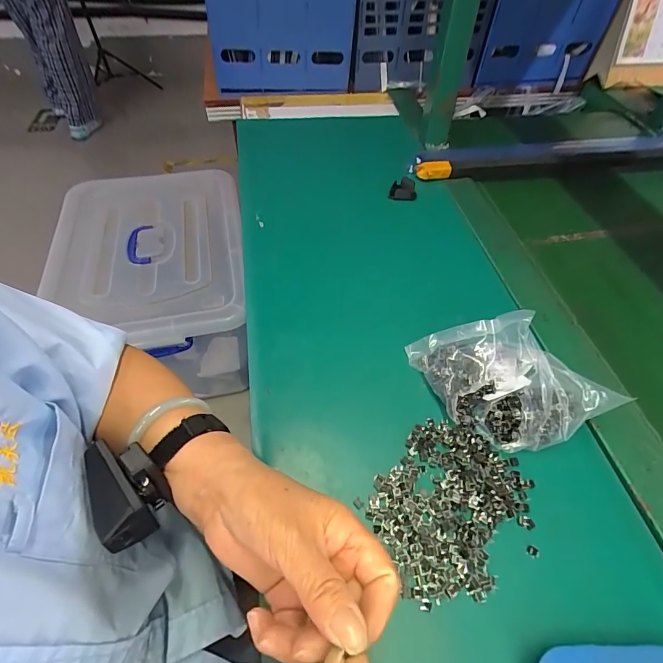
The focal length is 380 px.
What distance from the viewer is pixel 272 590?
0.765 ft

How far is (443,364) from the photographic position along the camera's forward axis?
35.4 centimetres

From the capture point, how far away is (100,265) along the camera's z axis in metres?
0.966

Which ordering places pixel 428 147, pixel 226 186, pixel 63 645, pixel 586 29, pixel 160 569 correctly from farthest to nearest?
1. pixel 226 186
2. pixel 586 29
3. pixel 428 147
4. pixel 160 569
5. pixel 63 645

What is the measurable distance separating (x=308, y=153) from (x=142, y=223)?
0.549 m

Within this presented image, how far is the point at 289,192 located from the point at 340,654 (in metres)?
0.920

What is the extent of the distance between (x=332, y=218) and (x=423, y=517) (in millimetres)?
848

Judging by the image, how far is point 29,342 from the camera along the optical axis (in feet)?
0.767

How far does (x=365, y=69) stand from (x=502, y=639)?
3.081ft

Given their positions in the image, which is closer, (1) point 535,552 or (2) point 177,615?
(1) point 535,552

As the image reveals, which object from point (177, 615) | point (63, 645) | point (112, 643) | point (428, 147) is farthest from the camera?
point (428, 147)

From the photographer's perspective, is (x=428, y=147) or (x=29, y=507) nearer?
(x=29, y=507)

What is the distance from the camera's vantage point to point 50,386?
0.248 meters

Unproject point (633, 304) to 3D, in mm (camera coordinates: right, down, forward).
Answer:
(357, -33, 451)

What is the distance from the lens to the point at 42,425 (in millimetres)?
239

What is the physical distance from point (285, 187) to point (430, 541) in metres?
0.837

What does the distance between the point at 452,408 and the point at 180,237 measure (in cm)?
92.4

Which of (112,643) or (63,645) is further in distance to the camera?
(112,643)

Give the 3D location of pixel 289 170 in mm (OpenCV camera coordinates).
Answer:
(-96, -367, 865)

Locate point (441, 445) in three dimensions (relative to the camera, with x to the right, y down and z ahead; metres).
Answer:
(0.095, 0.098, 0.328)

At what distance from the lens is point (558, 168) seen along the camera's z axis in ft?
1.975

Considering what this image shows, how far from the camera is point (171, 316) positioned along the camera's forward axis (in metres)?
0.837

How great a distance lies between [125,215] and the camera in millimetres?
1064
